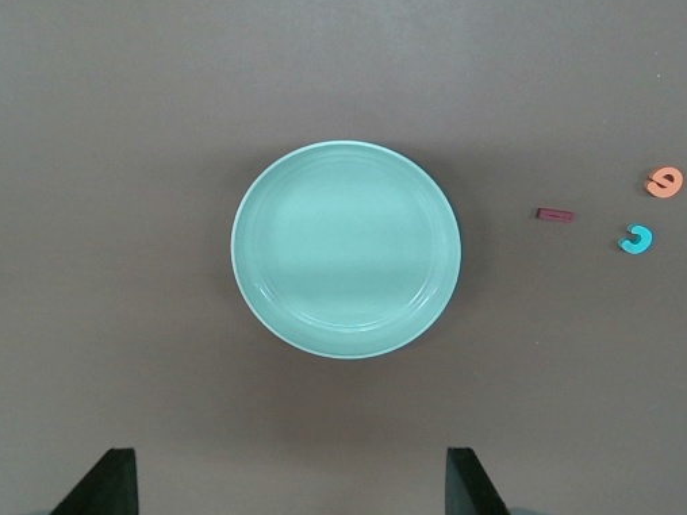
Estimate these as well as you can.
the green plate at [346, 235] L-R distance from jaws = Right 1.1in
TCP to the green plate at [346, 235] along tool axis = 12.1in
Up/down (gripper camera) from the gripper axis to the green plate at [346, 235] = Up
